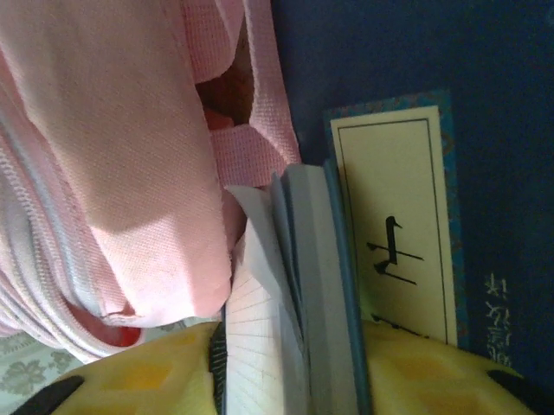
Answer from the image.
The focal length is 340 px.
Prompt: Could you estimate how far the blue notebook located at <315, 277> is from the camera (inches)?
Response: 2.7in

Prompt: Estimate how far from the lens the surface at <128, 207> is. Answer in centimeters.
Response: 8.6cm

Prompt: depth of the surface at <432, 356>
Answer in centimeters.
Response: 7.0cm

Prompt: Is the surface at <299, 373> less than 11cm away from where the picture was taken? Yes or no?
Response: yes

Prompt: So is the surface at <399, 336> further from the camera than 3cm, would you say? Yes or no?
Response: yes

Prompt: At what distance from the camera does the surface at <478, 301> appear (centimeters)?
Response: 6.6cm

